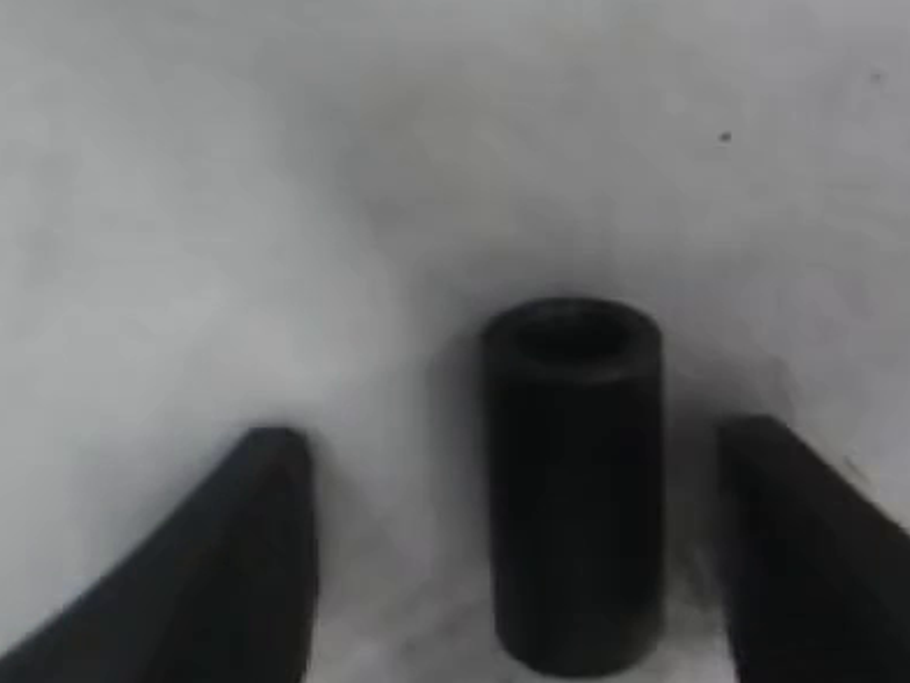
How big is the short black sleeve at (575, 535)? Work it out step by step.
Actual size ≈ 3.9 cm
Edge pixels: (568, 297), (580, 678)
Size in the image = √((580 - 568)² + (678 - 297)²) = 381 px
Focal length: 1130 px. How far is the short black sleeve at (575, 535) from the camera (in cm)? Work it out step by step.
Distance from the camera = focal length × actual size / size in the image = 1130 × 3.9 / 381 = 11.6 cm
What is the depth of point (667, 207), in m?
0.125
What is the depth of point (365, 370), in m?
0.125
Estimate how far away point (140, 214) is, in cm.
11.5
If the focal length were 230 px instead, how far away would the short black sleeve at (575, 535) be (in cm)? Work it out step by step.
Distance from the camera = focal length × actual size / size in the image = 230 × 3.9 / 381 = 2.4 cm
